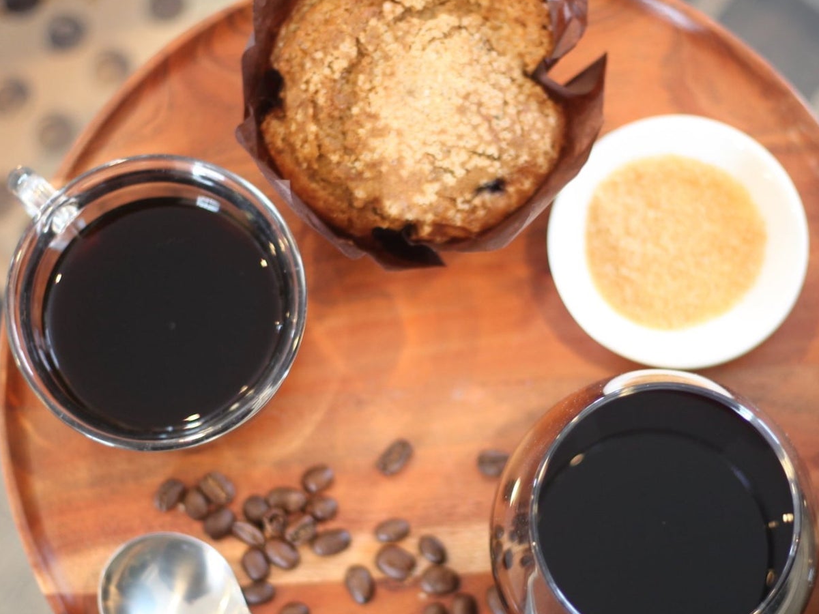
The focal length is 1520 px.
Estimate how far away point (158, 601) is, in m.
0.49
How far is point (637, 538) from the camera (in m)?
0.41
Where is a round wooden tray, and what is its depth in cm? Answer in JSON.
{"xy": [454, 410], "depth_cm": 49.9}
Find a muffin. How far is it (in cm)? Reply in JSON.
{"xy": [414, 95], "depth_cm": 45.8}
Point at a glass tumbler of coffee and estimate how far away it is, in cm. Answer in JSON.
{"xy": [656, 535], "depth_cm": 41.3}
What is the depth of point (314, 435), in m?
0.50
